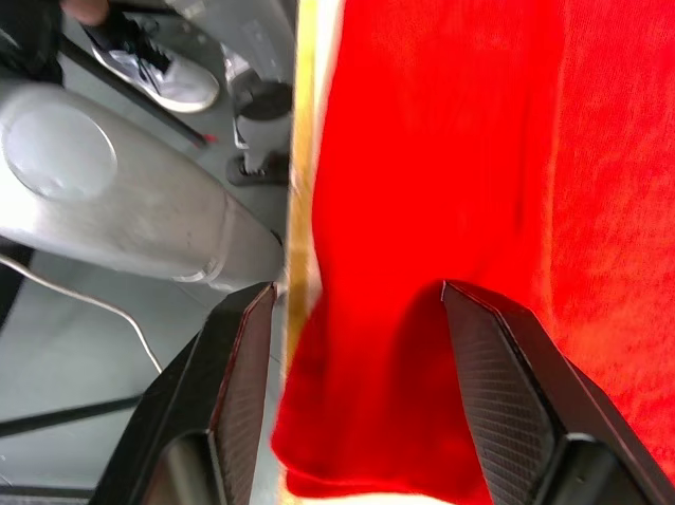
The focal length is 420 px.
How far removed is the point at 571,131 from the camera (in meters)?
0.101

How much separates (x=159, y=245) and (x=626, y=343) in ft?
0.860

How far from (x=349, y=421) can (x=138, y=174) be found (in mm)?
208

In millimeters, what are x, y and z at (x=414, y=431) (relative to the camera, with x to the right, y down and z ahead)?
(18, 41, 96)

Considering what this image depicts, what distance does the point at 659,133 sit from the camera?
0.100 m

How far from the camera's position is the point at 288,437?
0.314ft

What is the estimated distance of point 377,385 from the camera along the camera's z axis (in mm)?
97

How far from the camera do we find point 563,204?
0.099 metres

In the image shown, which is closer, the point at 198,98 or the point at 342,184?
the point at 342,184

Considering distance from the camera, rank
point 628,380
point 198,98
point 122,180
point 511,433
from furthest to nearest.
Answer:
point 198,98, point 122,180, point 628,380, point 511,433

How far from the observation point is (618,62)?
102 millimetres

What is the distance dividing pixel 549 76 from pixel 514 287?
5.3 cm

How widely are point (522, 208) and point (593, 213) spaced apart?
0.66 inches

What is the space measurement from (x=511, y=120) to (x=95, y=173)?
0.707 feet

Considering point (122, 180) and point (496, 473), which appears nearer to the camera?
point (496, 473)

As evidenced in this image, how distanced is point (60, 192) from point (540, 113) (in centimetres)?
23.0

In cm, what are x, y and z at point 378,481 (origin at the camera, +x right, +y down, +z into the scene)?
(0.9, 5.2, 9.3)

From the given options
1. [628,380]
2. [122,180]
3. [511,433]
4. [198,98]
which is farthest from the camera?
[198,98]

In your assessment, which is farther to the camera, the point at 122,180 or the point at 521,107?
the point at 122,180

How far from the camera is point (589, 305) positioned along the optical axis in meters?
0.097

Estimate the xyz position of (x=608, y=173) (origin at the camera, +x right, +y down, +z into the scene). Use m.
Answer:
(0.065, -0.019, 0.099)

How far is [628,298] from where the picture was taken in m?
0.097

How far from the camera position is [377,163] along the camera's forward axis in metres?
0.100
